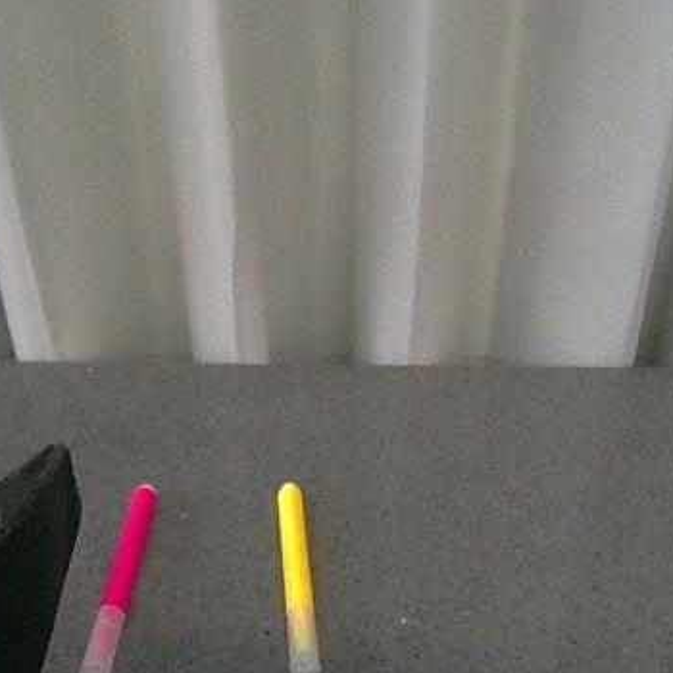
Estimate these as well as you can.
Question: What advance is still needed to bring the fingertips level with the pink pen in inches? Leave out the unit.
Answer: 8.3

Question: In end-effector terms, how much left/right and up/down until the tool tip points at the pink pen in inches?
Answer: 4.8 to the left, 11.5 down

